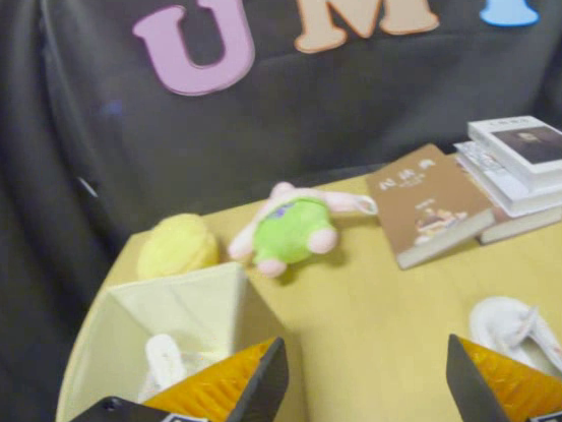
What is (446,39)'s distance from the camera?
670 mm

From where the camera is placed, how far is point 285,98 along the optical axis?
32.43 inches

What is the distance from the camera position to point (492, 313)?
0.292 m

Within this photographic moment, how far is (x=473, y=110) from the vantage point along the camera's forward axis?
29.96 inches

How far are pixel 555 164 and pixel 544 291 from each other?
0.807 feet

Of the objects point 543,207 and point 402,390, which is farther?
point 543,207

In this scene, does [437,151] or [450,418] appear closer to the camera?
[450,418]

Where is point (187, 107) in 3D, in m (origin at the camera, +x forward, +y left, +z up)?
(0.852, 0.270, 0.316)

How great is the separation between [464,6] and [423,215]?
0.669 metres

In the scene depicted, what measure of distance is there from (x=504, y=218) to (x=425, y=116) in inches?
19.10

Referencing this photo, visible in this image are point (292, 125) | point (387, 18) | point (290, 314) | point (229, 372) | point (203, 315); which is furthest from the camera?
point (292, 125)

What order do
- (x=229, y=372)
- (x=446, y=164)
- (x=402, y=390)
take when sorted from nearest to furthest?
(x=229, y=372)
(x=402, y=390)
(x=446, y=164)

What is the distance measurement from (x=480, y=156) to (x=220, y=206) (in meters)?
0.742

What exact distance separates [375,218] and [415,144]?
0.393 meters

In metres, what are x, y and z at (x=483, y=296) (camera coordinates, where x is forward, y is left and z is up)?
(0.368, -0.261, -0.133)

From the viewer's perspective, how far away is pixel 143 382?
13.46 inches

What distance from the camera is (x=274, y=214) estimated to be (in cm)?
52.8

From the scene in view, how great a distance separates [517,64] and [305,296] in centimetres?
86.8

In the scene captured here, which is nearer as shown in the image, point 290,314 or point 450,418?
point 450,418

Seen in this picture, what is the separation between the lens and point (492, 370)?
8.9cm

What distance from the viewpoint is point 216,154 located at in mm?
928

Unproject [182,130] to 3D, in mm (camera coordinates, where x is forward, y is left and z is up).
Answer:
(891, 288, 252)

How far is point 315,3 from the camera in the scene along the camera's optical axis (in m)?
0.666
